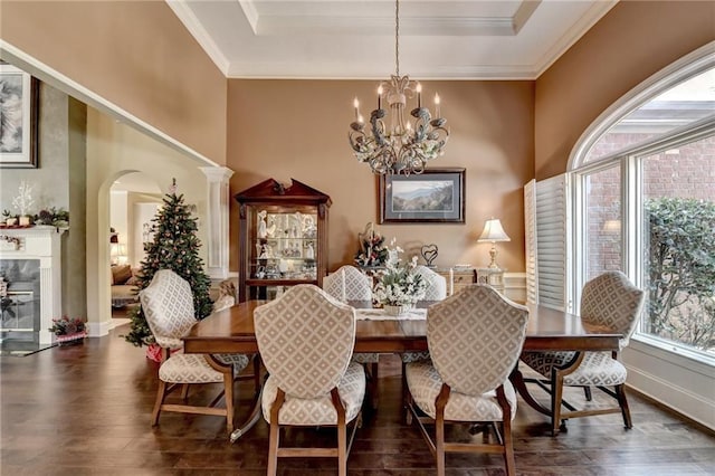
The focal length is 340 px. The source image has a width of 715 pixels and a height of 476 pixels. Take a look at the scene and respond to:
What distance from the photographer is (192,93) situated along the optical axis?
3.74 m

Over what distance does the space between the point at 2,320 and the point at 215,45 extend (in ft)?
15.0

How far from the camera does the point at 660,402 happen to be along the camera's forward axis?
2752 millimetres

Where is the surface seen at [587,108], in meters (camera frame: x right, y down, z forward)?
(2.44, -1.37, 3.59)

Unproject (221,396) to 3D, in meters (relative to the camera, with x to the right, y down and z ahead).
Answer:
(-1.11, 1.29, 2.76)

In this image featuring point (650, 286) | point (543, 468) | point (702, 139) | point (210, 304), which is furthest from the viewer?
point (210, 304)

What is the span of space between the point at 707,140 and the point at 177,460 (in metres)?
4.33

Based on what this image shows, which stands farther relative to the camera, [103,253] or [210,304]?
[103,253]

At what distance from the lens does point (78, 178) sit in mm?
4762

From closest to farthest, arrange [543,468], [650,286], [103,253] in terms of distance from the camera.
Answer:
[543,468] < [650,286] < [103,253]

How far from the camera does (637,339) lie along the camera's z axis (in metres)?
3.08

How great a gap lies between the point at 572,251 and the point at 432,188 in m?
1.82

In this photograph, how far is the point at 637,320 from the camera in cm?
233

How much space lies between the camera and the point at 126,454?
214 centimetres

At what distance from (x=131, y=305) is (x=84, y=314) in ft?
5.13

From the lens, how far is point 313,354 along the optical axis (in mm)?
1756

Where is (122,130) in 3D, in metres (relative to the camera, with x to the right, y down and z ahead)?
(-3.35, -1.54, 4.81)

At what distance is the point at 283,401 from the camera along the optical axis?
1840 mm

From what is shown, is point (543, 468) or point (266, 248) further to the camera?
point (266, 248)

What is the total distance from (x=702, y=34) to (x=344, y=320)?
3.17 m

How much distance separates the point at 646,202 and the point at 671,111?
0.79 metres

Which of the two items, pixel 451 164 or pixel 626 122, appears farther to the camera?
pixel 451 164

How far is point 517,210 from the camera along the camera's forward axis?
4.61 metres
